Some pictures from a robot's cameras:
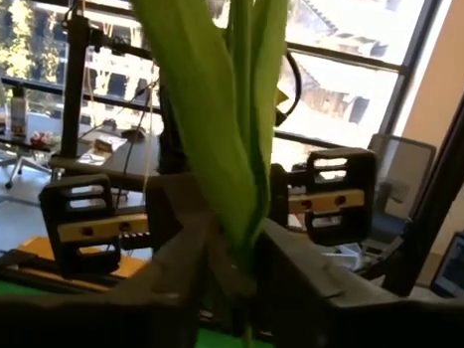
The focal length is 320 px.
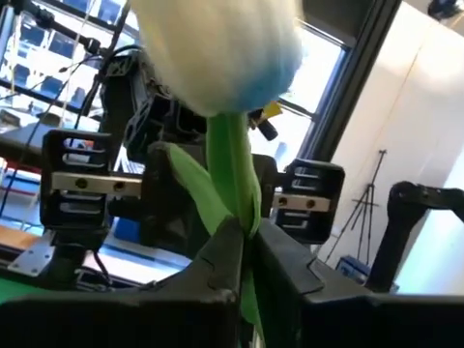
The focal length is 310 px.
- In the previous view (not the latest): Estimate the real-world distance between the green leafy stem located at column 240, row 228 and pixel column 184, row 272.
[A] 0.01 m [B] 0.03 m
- B
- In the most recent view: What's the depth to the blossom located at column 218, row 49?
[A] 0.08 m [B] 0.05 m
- A
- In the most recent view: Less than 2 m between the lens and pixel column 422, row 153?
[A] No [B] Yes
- A
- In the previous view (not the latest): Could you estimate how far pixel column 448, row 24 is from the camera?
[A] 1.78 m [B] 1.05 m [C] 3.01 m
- C
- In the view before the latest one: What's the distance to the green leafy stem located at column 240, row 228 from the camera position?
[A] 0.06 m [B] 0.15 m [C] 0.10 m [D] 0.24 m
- C
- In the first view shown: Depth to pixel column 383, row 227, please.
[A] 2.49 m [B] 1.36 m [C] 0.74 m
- A
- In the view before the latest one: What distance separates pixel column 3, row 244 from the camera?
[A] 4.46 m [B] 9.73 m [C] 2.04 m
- C
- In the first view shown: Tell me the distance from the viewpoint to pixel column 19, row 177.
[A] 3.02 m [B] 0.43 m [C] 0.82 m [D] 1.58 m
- A
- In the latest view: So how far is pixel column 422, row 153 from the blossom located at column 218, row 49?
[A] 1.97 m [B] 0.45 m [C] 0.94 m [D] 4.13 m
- D
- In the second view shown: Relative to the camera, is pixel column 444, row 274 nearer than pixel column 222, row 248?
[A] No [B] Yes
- A
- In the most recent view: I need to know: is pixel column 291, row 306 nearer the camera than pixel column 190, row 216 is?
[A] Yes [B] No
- A
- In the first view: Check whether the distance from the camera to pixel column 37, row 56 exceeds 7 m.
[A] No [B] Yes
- A
